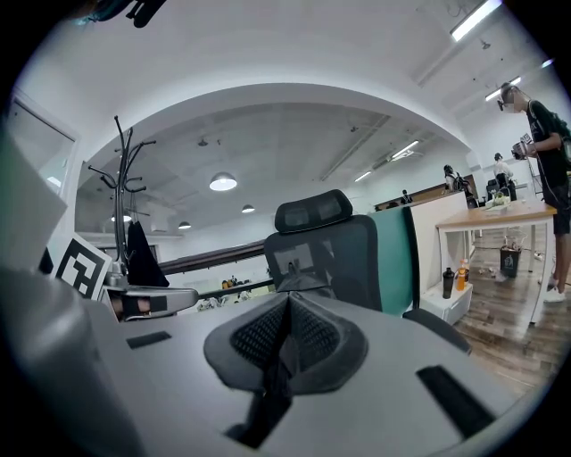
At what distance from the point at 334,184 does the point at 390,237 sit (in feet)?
18.34

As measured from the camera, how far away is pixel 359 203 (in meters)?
5.99

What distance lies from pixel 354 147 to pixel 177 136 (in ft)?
15.42

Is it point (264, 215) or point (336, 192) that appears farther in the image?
point (264, 215)

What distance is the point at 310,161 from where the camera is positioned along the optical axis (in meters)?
4.20

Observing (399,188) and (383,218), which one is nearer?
(383,218)

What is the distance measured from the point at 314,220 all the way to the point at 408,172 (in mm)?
6099

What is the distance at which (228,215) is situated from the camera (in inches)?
212.63

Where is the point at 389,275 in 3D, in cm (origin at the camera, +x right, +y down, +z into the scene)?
(66.5, 32.3, 75.0)

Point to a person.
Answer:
(544, 151)

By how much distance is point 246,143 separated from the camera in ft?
9.33

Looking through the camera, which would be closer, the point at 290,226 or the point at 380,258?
the point at 290,226

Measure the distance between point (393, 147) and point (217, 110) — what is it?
18.362 ft

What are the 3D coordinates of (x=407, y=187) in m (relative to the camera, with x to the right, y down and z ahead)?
(4.751, -1.568, 4.313)

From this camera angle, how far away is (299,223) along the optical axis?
2.060ft

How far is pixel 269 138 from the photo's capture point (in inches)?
115.18

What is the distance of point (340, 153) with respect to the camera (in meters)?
4.02

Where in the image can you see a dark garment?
(143,254)

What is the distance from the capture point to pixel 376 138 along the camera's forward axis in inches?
131.58
